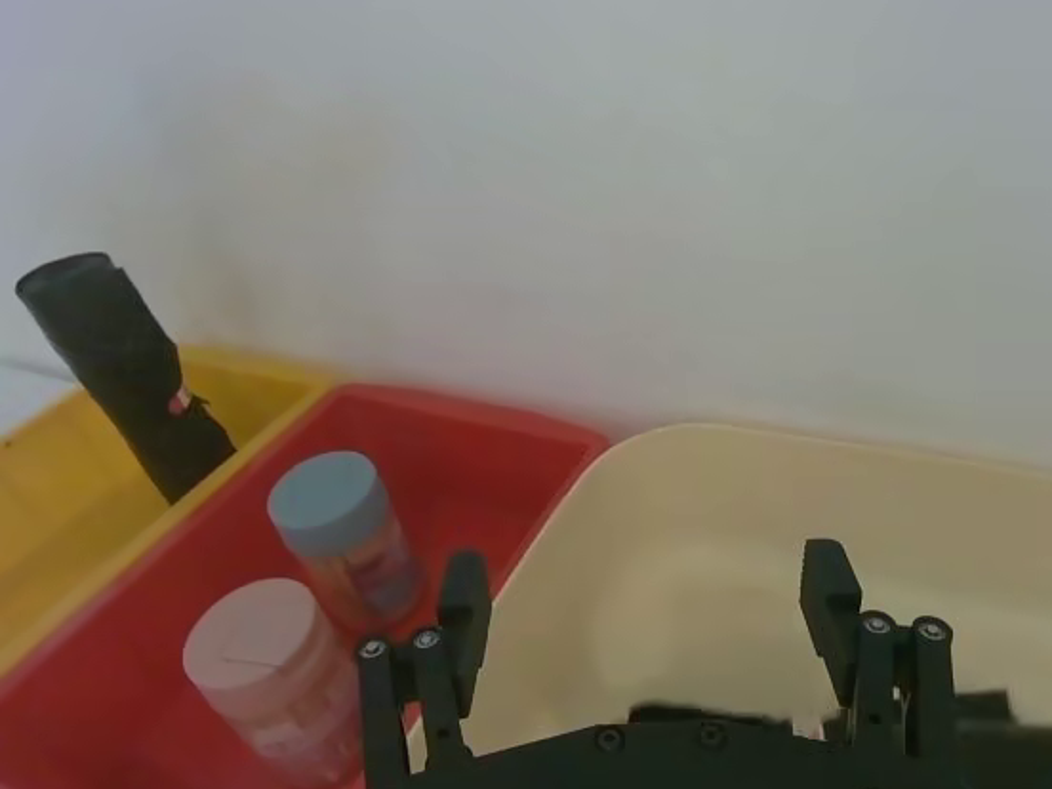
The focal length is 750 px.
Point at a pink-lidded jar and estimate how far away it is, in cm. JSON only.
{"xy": [263, 660], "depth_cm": 26.3}
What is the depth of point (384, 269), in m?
0.408
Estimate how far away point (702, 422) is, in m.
0.373
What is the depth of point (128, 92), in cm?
40.0
